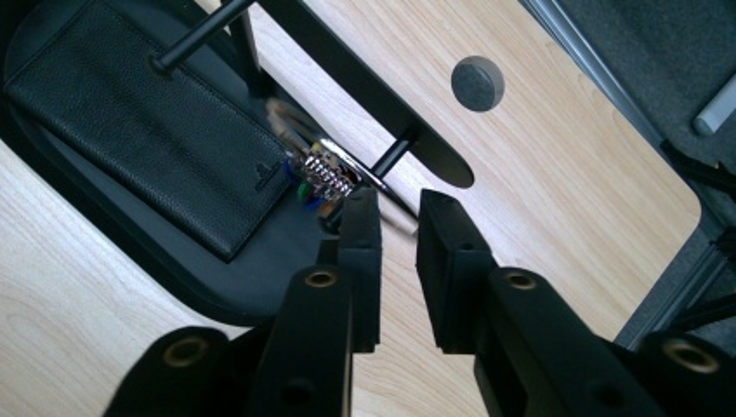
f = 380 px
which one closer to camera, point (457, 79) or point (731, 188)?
Point (457, 79).
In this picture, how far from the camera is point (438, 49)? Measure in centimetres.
32.7 centimetres.
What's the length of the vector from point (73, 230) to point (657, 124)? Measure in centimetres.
141.6 centimetres.
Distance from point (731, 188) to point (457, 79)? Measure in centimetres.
114.3 centimetres.
